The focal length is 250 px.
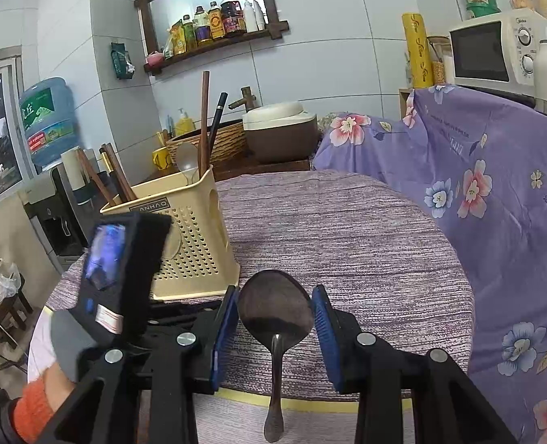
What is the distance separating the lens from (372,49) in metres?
0.91

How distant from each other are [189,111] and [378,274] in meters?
1.25

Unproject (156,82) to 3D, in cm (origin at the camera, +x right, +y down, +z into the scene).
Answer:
(-64.3, -77.2, 110.3)

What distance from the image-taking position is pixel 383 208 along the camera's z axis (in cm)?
41.0

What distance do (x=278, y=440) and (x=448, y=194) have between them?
79.2 cm

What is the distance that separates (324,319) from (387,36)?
1.32 meters

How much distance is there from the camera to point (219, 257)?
28.7 centimetres

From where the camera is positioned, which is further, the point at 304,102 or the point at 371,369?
the point at 304,102

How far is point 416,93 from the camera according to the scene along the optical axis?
31.44 inches

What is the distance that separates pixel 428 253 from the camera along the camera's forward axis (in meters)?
0.29

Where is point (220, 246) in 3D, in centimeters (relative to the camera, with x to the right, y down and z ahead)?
(-6.2, 2.9, 28.5)

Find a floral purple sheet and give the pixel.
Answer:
[518,210]

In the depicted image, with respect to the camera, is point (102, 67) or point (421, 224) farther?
point (102, 67)

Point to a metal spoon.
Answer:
(275, 323)

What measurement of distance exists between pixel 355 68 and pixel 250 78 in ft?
1.68

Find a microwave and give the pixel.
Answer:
(488,53)

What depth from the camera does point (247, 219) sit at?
482 mm

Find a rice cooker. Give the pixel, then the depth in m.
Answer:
[279,130], 0.717 m

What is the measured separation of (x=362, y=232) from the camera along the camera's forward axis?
36.7 centimetres

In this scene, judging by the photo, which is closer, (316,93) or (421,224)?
(421,224)

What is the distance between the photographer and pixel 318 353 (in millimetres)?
213
